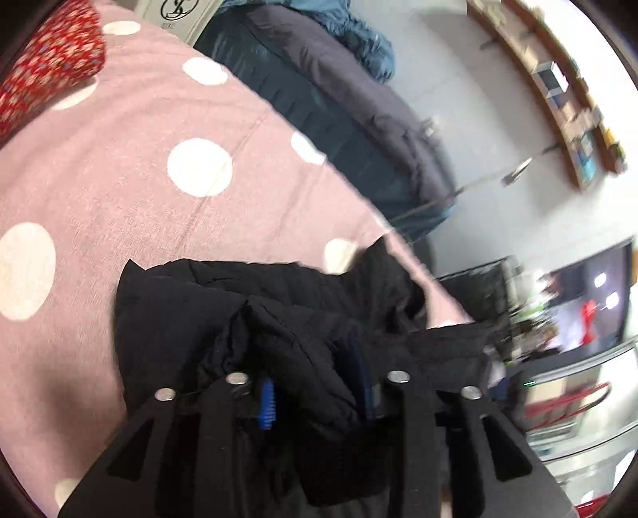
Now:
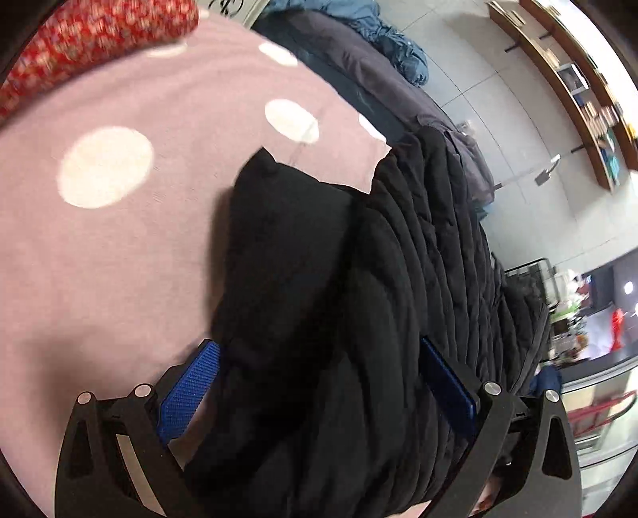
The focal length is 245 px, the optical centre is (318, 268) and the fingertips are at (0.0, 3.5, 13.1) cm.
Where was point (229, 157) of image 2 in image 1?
[122, 243]
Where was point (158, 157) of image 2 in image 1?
[58, 256]
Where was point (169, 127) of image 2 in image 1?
[64, 215]
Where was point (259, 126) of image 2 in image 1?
[158, 188]
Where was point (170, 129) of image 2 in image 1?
[64, 220]
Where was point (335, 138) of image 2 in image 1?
[252, 176]
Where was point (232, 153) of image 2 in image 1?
[125, 236]
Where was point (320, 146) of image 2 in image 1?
[229, 195]
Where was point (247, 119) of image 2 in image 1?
[145, 181]
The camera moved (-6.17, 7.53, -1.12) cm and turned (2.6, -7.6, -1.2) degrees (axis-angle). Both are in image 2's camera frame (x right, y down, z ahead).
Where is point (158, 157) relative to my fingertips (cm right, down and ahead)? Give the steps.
In image 1: (58, 256)
Lens distortion: too large to triangulate
Depth ≈ 13.9 cm
Right of the camera ≈ -11.9 cm
Down from the camera ≈ -8.3 cm
From the fingertips = (right, down, depth) - fingertips = (-11.9, -8.3, 13.9) - (0.0, 3.5, 13.1) = (-11.9, -11.8, 0.8) cm
Is that point where the fingertips would close? no
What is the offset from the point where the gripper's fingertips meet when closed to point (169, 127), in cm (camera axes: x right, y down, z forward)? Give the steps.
In image 1: (64, 215)
Lens distortion: too large to triangulate
Depth ≈ 14.9 cm
Right of the camera ≈ -12.2 cm
Down from the camera ≈ -11.6 cm
From the fingertips = (right, down, depth) - fingertips = (-12.2, -11.6, 14.9) - (0.0, 3.5, 13.1) = (-12.2, -15.1, 1.8) cm
Is that point where the fingertips would close? no
